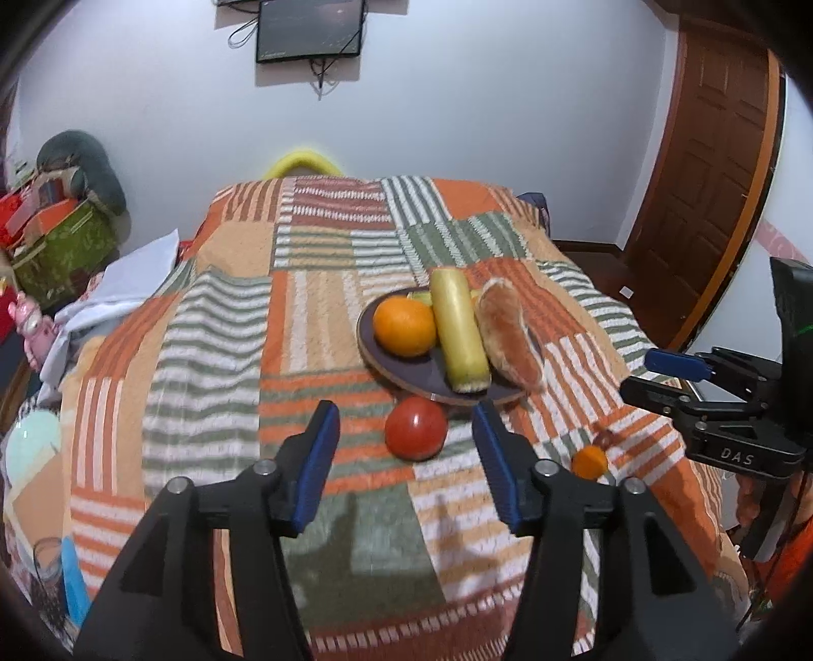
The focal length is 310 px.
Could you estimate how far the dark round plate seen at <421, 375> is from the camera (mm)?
About 281 mm
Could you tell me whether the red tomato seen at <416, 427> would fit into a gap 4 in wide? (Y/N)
Y
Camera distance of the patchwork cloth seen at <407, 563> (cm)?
About 16.6 cm
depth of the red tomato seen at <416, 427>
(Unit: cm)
About 21.5 cm
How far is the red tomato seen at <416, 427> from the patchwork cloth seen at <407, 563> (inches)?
About 3.9 in
